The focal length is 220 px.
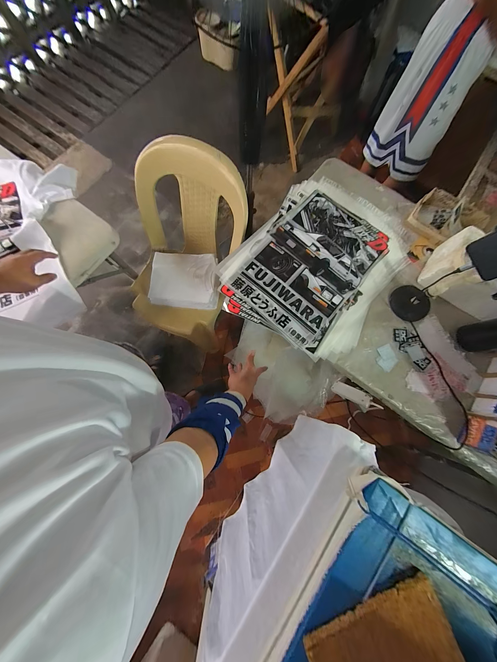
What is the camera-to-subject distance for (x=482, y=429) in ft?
1.77

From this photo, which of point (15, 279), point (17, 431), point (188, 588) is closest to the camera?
point (17, 431)

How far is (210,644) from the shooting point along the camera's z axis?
0.41 metres

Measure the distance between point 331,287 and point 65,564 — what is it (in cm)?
68.3

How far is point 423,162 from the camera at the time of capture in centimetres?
103.0

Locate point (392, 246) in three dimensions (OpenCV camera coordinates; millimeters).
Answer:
(461, -271, 691)

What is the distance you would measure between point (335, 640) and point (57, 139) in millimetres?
3119

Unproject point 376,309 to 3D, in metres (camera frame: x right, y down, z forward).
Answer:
(0.382, -0.065, 0.645)

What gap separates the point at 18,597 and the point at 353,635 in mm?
365

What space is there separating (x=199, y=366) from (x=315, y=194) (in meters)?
1.10

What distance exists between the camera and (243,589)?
430mm

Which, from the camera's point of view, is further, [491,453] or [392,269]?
[392,269]

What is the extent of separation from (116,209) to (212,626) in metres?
2.27

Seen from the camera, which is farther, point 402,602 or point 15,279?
point 15,279

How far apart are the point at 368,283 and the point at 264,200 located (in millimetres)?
1333

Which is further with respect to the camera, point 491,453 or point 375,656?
point 491,453

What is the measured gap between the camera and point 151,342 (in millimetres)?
1418

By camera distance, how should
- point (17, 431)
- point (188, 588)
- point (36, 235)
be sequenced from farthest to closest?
point (188, 588) > point (36, 235) > point (17, 431)

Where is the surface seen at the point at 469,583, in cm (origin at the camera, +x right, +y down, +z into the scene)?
(29.1, 33.3, 28.4)

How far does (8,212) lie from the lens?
67.6 centimetres

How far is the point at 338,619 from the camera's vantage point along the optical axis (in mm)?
266

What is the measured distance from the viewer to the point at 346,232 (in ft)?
2.25

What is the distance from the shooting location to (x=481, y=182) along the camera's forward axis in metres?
0.78
